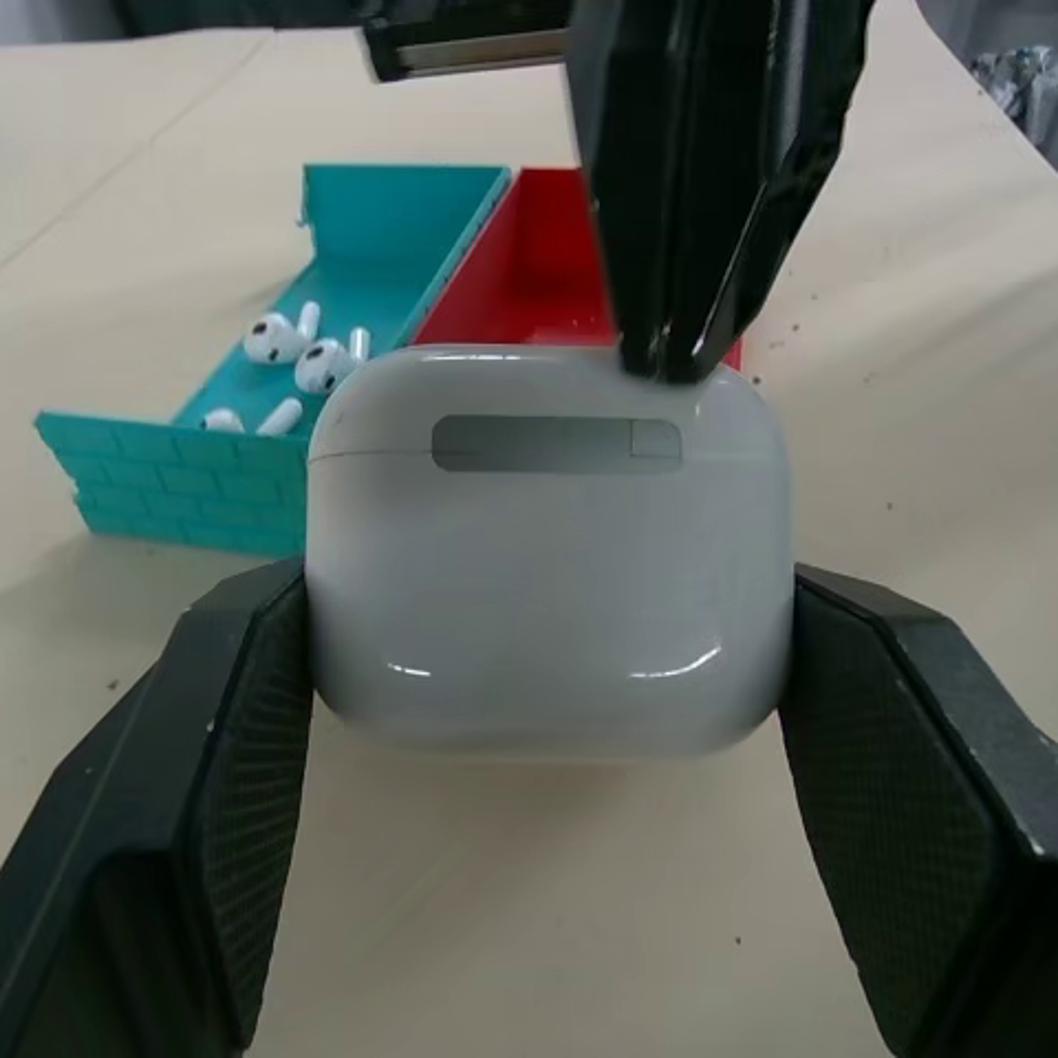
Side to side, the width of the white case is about 50 mm.
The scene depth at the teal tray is 272 mm.
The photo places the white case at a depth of 88 mm.
